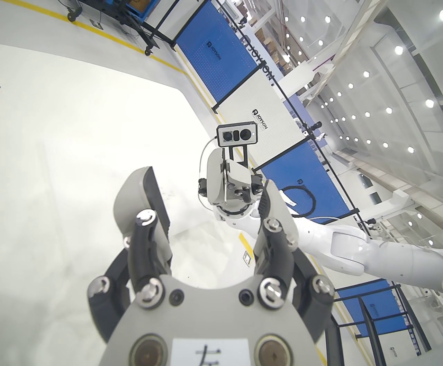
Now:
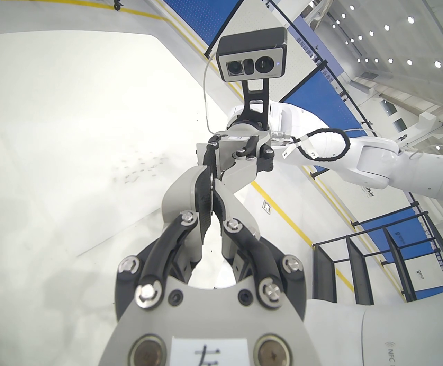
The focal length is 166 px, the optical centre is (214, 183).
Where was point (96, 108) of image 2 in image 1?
[124, 141]
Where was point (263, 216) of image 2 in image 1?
[242, 267]
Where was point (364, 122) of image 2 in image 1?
[343, 190]
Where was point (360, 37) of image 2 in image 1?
[343, 119]
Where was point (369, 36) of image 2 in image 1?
[351, 119]
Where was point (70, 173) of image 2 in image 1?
[89, 194]
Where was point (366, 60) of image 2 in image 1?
[347, 138]
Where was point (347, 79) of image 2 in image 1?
[330, 151]
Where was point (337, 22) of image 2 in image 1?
[325, 103]
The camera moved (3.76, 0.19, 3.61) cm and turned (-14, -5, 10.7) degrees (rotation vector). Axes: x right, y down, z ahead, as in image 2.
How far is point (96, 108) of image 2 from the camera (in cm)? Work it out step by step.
Same point in image 1: (124, 141)
Lens distortion: too large to triangulate
Estimated depth ≈ 29.6 cm
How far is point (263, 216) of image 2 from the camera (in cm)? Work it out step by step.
Same point in image 1: (242, 267)
Lens distortion: small
With the camera's turn undone = (242, 267) rotated by (14, 5, -10.7) degrees = (265, 215)
Parallax in x = 265 - 263 = 2 px, too small to triangulate
Estimated depth ≈ 173.1 cm
